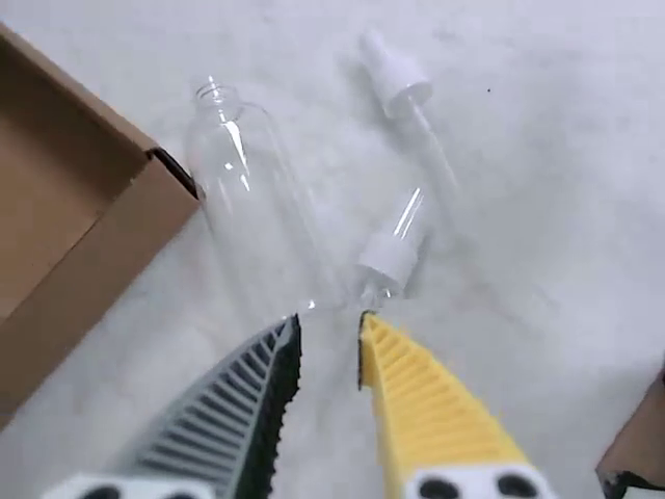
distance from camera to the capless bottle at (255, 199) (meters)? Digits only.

0.227

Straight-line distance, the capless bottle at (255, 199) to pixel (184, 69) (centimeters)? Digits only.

8.6

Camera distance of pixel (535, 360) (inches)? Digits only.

7.9

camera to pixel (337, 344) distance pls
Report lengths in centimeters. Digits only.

20.5

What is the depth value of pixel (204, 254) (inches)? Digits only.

8.7

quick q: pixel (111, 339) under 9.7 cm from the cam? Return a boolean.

False

